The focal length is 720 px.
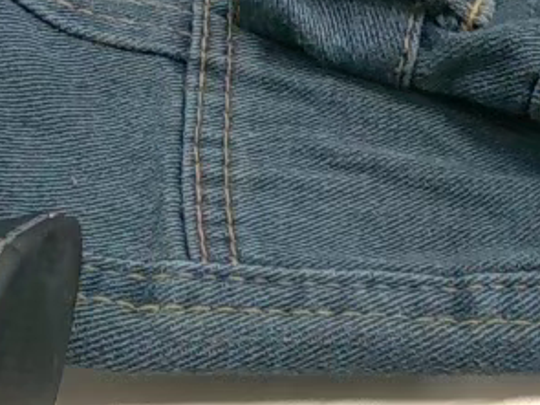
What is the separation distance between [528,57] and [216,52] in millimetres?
60

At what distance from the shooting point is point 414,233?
0.130m

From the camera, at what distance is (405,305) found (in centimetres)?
11.9

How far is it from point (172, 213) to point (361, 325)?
0.037 meters

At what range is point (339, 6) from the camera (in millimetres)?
147

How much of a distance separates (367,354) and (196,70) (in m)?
0.064

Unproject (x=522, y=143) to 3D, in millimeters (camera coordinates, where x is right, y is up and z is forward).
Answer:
(50, 12, 143)

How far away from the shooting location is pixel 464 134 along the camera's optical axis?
143 millimetres

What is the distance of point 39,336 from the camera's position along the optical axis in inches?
3.09

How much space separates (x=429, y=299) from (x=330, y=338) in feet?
0.060

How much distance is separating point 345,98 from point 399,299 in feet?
0.145

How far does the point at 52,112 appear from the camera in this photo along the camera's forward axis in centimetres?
13.1

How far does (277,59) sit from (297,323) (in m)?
0.057

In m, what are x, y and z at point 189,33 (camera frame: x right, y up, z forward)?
(-0.016, 0.034, 0.147)

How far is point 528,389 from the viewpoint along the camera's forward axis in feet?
0.407

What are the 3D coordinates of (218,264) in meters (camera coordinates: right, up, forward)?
(-0.009, -0.010, 0.119)

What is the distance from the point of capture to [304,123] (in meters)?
0.139

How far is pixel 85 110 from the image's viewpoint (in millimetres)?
134
